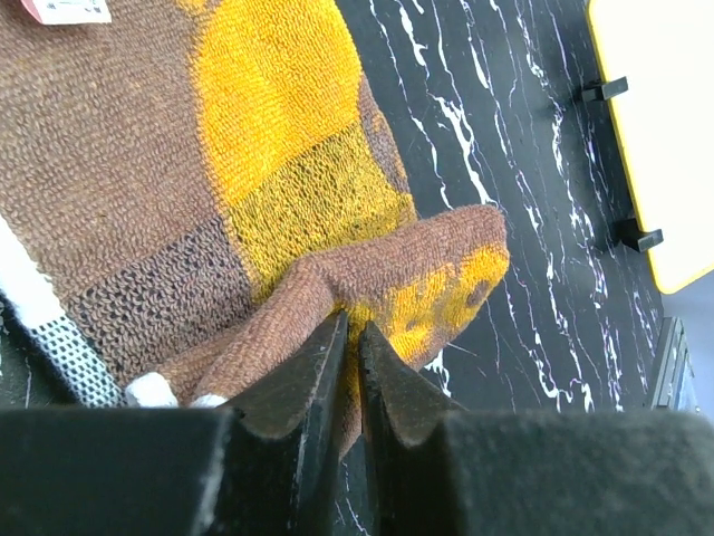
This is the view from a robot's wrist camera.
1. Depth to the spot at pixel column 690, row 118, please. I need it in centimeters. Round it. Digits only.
46
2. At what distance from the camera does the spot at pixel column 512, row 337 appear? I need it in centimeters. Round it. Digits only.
27
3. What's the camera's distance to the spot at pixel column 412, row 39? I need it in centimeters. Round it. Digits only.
24
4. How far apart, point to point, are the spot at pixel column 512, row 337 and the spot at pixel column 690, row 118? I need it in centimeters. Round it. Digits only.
35
